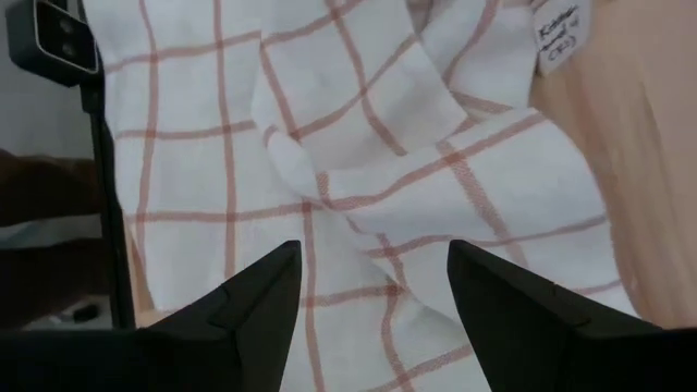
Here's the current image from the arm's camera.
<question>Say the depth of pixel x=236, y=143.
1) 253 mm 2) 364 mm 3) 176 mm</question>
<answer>1</answer>
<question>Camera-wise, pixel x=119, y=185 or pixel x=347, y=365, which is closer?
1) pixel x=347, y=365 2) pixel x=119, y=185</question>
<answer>1</answer>
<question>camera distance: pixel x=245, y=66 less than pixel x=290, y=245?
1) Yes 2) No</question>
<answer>2</answer>
